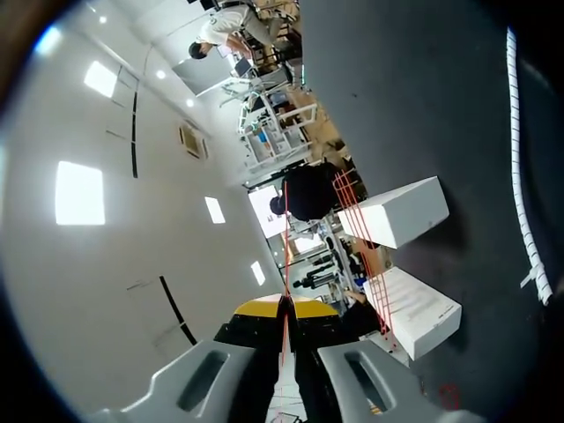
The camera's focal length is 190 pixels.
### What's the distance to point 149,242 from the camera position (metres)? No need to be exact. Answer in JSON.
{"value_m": 1.7}

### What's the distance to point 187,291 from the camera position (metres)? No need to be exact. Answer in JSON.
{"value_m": 2.0}

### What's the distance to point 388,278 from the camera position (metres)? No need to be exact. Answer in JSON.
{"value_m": 0.4}

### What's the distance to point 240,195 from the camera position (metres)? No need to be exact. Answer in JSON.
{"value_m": 6.0}

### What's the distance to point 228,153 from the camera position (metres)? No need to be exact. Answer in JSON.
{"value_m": 4.8}

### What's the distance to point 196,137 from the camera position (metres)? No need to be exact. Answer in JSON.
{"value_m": 4.0}

